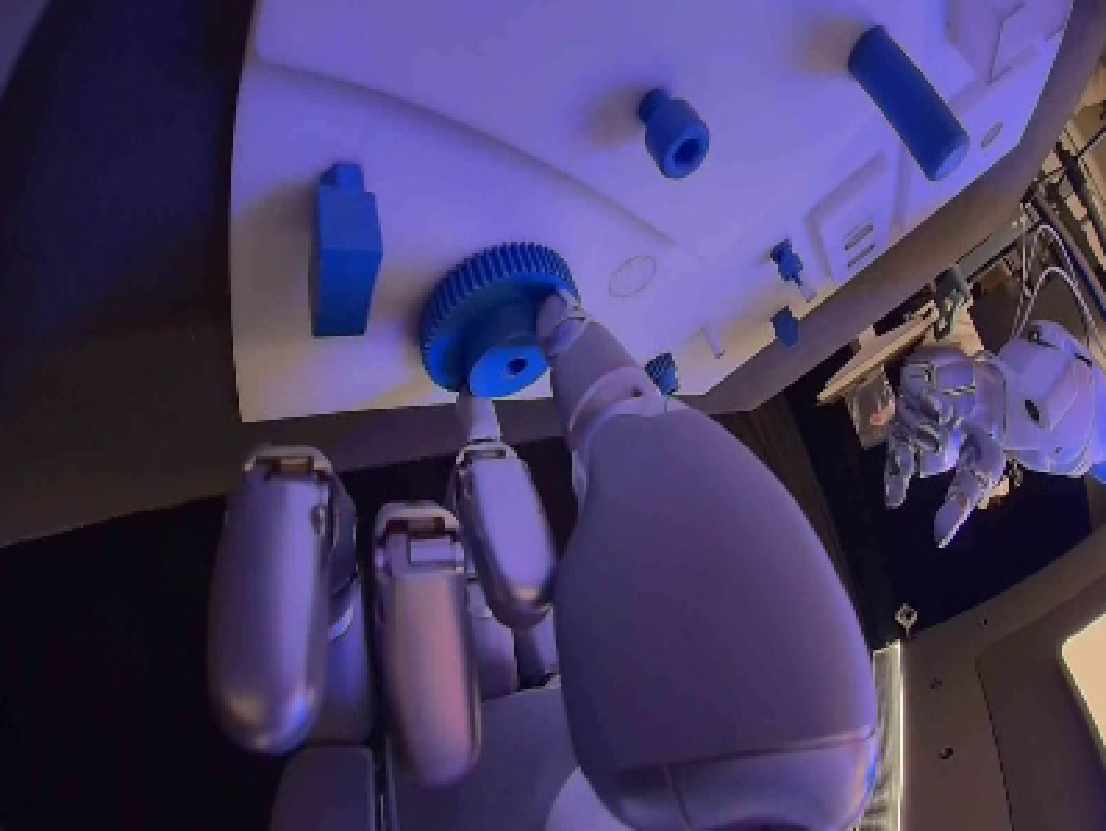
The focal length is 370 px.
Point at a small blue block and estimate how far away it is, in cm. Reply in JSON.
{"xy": [345, 248], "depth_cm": 5.6}
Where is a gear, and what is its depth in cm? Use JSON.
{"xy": [496, 318], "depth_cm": 11.5}
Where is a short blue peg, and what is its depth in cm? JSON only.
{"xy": [671, 134], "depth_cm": 6.5}
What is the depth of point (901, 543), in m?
2.12
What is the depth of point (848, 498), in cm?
234.4
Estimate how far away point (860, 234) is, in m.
0.18
